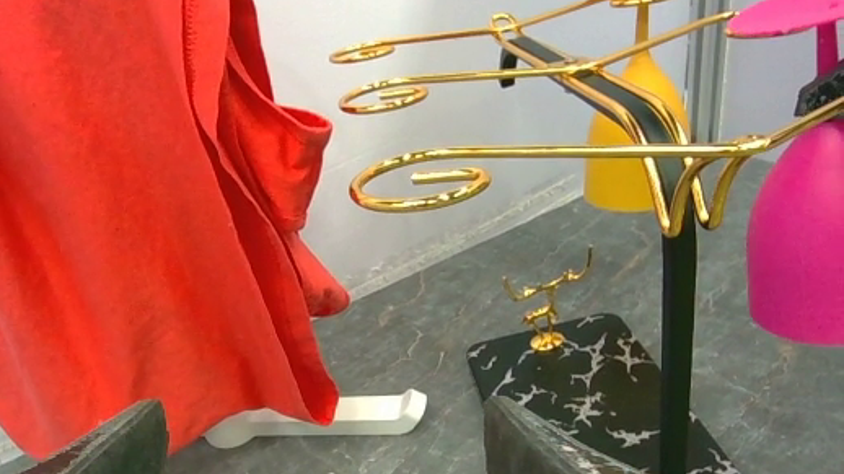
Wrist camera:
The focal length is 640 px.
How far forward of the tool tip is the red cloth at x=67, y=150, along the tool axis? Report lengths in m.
0.239 m from the fingertips.
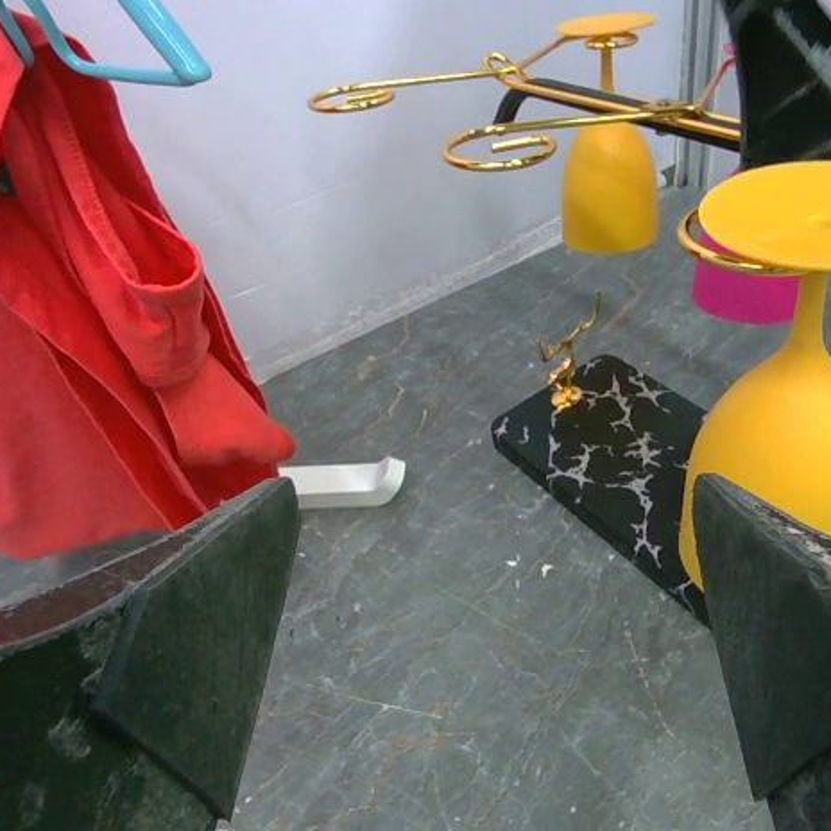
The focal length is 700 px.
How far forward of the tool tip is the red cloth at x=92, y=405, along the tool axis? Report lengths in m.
0.122 m from the fingertips.
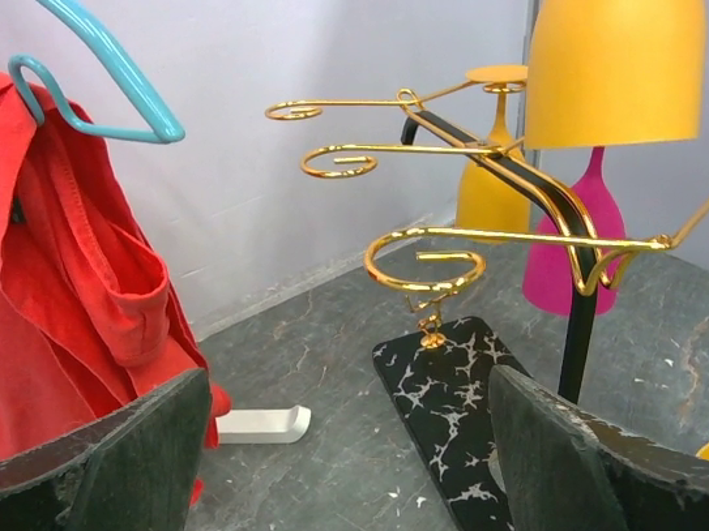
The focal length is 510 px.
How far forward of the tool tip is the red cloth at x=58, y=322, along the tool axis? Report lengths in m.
0.087 m from the fingertips.
